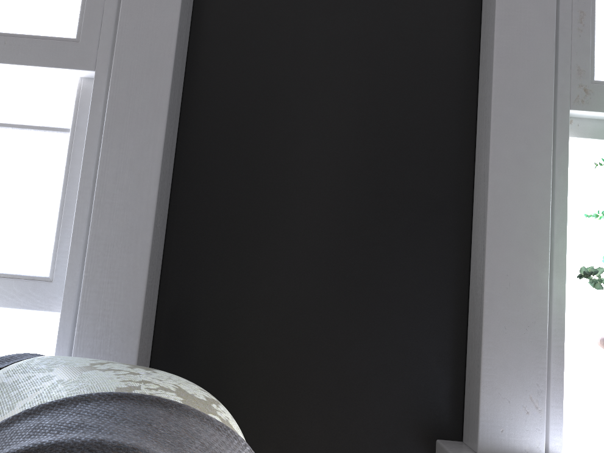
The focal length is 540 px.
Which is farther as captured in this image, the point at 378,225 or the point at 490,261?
the point at 378,225

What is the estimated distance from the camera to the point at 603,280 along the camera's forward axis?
1.37 meters

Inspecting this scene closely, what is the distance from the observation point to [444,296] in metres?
1.62

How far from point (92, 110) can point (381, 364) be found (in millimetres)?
1137

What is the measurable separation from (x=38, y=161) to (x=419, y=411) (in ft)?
4.50

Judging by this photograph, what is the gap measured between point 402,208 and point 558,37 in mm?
690

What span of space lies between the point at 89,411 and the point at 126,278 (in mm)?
942

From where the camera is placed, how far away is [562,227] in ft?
5.08

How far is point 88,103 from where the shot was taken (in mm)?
1659

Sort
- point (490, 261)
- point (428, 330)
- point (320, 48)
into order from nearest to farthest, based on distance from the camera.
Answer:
point (490, 261), point (428, 330), point (320, 48)

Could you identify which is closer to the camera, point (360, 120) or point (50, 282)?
point (50, 282)

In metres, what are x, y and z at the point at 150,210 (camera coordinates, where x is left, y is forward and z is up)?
(0.43, 1.52, 0.04)

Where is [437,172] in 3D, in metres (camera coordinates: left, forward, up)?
(-0.42, 1.68, 0.17)

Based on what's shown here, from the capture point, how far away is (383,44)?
5.74 feet

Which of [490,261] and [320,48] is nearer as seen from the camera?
[490,261]

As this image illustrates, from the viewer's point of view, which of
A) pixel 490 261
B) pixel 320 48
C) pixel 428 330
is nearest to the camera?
pixel 490 261

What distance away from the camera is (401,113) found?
1714mm

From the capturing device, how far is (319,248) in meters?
1.65

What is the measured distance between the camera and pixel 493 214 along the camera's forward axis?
1.52 meters

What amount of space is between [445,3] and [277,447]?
4.87 ft

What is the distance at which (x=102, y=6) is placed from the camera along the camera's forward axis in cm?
165

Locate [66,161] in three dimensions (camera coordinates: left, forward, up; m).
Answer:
(0.71, 1.64, 0.20)

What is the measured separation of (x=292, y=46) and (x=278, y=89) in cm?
15
